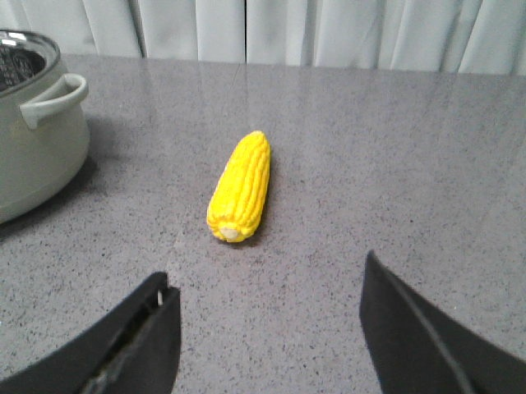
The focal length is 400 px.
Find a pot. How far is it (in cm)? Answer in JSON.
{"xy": [44, 135], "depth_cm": 38.5}
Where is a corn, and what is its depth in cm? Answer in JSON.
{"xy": [238, 199], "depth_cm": 38.2}
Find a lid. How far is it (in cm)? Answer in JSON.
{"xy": [28, 53], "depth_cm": 45.5}
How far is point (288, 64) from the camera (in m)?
0.760
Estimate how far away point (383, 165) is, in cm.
50.4
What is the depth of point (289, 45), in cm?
74.2
